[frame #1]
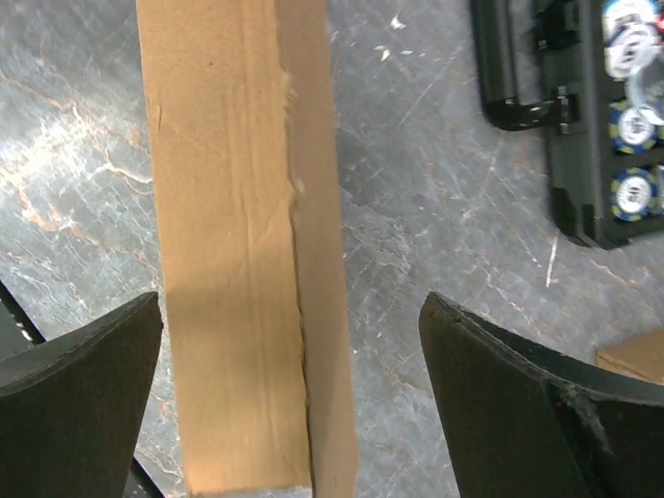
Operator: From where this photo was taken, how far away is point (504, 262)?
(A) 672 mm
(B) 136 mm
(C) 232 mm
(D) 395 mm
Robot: D
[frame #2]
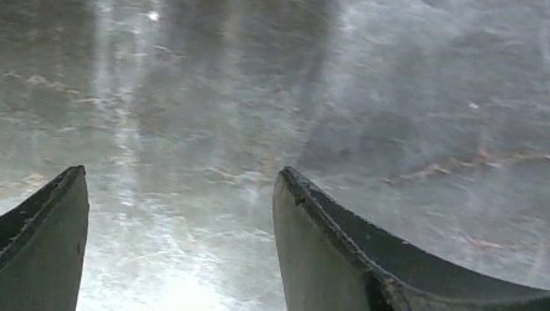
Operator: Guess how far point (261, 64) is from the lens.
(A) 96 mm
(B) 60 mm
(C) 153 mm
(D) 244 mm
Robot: C
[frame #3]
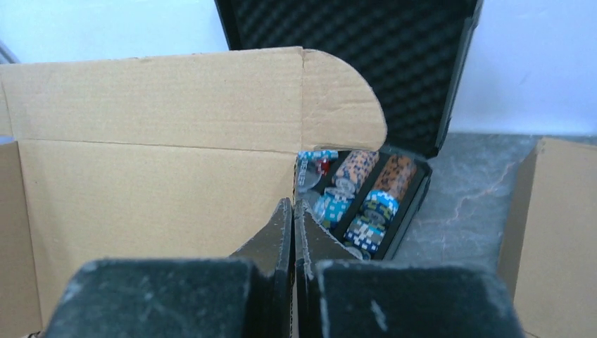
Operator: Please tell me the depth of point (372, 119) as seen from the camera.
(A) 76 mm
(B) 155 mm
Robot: B
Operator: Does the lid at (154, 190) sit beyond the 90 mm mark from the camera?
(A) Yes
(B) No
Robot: A
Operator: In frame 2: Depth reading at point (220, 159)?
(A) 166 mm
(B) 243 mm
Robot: A
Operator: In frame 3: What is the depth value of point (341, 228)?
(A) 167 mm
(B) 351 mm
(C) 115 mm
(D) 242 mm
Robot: B
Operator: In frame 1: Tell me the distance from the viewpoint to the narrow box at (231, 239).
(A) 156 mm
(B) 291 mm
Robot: A
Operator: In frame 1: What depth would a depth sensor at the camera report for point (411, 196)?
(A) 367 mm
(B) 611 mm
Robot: A
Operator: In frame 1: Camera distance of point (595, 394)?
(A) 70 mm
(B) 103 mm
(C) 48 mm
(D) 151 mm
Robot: A
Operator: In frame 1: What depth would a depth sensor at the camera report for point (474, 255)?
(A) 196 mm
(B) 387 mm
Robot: B
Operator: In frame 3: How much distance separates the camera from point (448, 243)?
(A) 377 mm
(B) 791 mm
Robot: A
